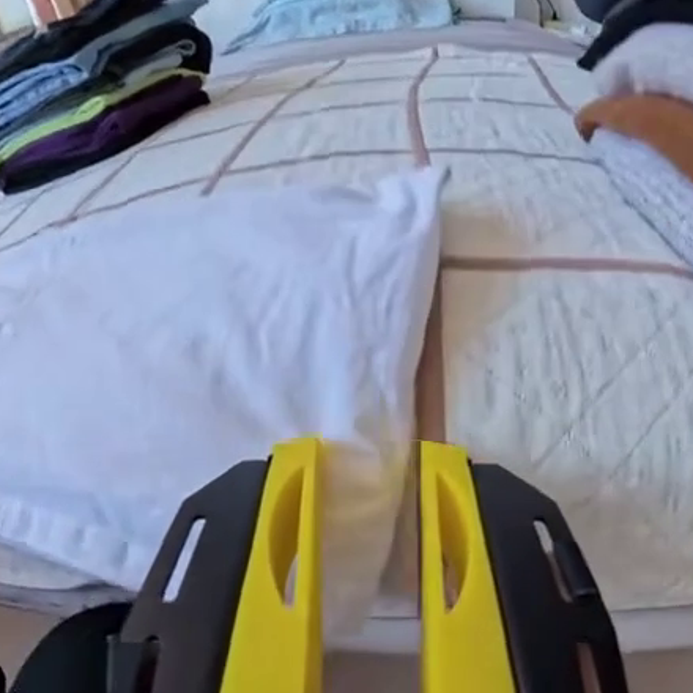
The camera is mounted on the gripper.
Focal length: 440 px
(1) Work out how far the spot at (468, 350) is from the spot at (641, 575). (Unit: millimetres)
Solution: 119 mm
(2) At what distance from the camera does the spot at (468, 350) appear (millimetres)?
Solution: 185 mm
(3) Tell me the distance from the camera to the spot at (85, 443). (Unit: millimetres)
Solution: 184 mm
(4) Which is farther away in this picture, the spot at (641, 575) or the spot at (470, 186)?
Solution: the spot at (470, 186)
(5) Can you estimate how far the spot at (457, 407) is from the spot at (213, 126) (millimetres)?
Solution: 551 mm
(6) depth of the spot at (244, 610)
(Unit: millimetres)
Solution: 66 mm
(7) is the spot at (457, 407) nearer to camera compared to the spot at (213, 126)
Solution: yes
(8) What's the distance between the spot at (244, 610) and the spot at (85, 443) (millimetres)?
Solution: 156 mm
